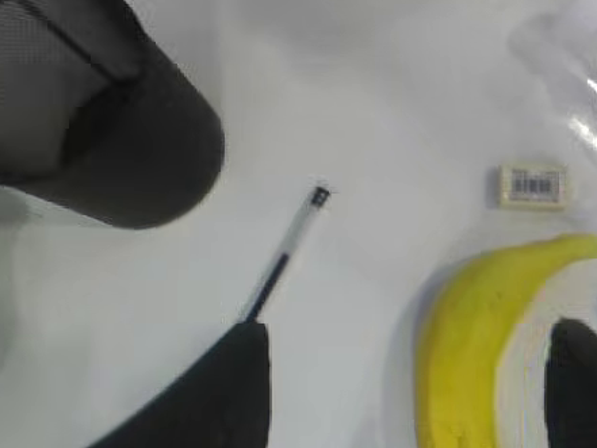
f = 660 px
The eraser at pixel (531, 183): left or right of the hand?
right
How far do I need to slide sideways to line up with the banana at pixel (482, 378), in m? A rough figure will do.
0.03 to the right
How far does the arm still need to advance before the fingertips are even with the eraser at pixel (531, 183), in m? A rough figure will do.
0.20
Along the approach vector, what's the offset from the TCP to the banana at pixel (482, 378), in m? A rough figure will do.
0.13
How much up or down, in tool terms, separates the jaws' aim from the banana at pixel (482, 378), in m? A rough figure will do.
0.10 down
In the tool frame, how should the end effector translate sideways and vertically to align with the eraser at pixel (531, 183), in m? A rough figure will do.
0.06 to the right / 0.04 down
